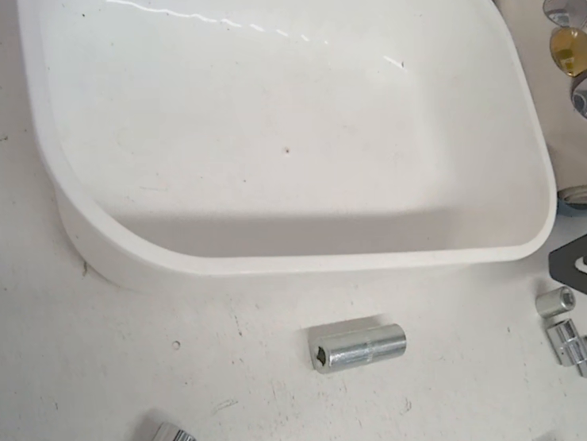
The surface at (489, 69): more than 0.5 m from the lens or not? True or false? false
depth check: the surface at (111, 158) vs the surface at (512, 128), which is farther the surface at (512, 128)
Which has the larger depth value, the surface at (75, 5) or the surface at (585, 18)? the surface at (585, 18)
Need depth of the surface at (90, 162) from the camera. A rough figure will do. 0.24 m
